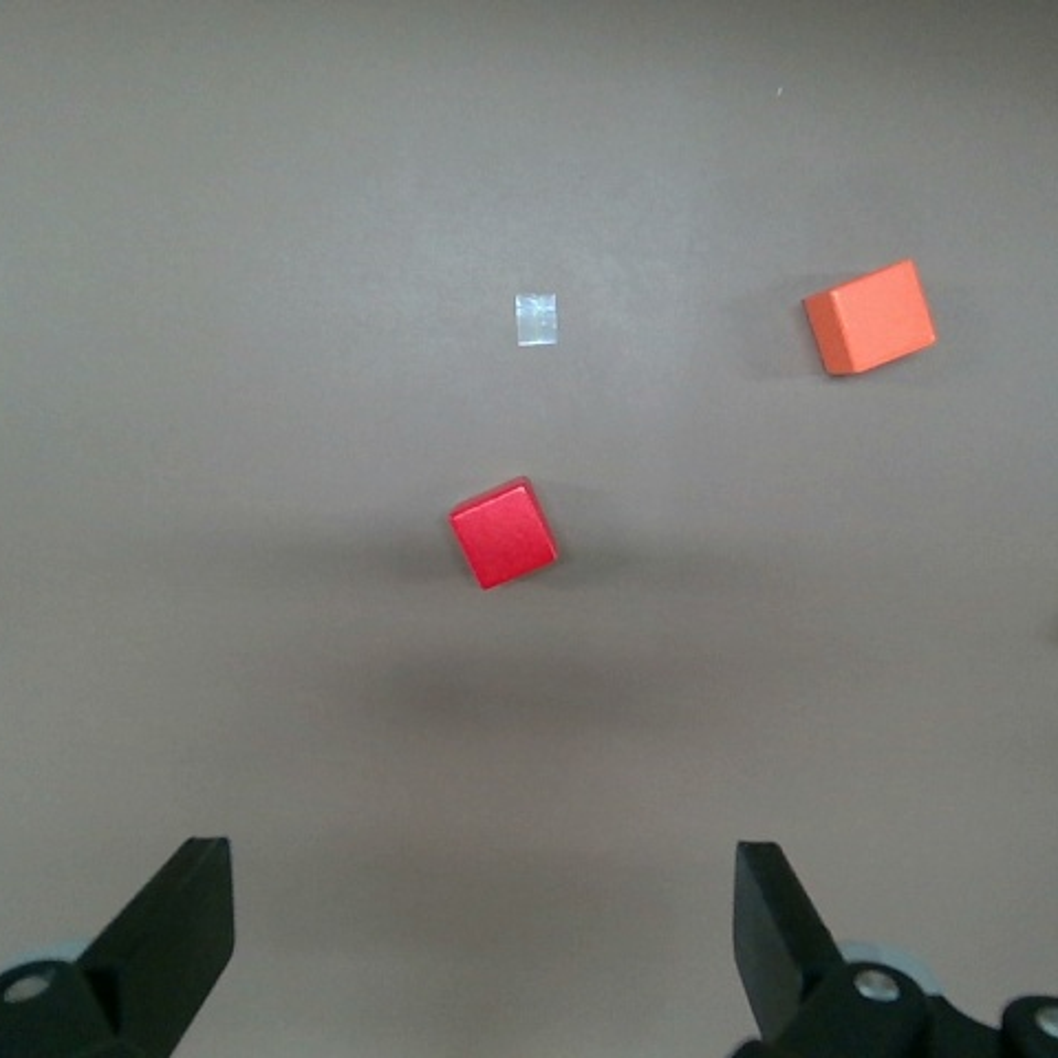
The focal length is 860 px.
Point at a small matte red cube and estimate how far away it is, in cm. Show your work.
Pixel: (501, 532)
Endpoints: (460, 553), (545, 516)
Size in pixels = sqrt((545 - 460)^2 + (553 - 516)^2) = 93 px
True size: about 5.5 cm
Distance from the camera = focal length * true size / size in pixels = 860 * 5.5 / 93 = 50.9 cm
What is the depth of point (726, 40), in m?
0.48
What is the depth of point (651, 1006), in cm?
59.7
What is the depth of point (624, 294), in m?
0.51
